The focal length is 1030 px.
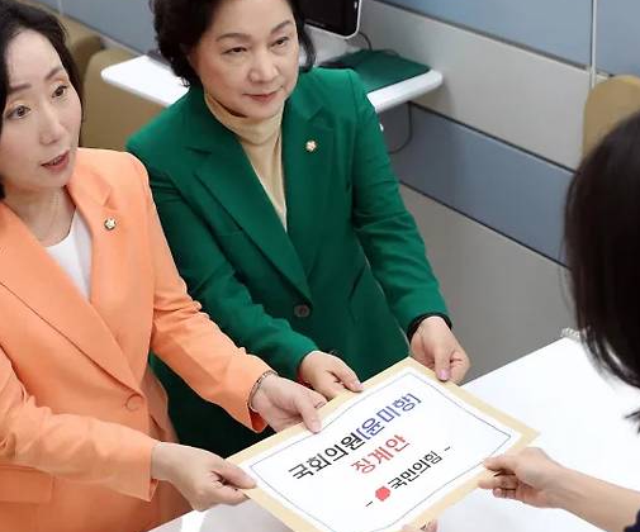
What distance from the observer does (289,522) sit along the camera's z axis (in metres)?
1.37

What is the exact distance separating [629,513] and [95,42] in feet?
11.2

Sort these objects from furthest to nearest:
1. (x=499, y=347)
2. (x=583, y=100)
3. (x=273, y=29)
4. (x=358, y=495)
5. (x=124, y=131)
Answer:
(x=124, y=131) → (x=499, y=347) → (x=583, y=100) → (x=273, y=29) → (x=358, y=495)

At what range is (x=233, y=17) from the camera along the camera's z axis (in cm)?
167

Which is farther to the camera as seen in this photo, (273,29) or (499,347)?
(499,347)

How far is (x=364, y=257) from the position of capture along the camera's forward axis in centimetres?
203

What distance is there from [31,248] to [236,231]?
1.37 ft

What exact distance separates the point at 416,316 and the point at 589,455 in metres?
0.39

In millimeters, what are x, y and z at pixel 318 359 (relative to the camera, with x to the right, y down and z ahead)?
(-2, 155, 1705)

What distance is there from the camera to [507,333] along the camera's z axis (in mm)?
2974

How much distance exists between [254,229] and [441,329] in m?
0.37

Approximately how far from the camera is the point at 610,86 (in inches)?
88.5

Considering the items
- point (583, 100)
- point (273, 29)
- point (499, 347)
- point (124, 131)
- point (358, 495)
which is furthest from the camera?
point (124, 131)

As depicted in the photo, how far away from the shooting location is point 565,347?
188 centimetres

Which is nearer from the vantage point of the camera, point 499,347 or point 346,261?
point 346,261

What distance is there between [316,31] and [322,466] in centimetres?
191

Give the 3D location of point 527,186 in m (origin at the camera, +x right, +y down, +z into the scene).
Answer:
(0.54, -0.20, 2.68)

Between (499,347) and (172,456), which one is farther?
(499,347)

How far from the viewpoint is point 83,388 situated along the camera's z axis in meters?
1.56

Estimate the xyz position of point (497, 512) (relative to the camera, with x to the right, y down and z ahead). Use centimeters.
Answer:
(26, 37, 153)

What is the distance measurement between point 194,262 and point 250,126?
26 centimetres

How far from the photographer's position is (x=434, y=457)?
148 cm

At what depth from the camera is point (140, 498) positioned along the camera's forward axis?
5.16 feet
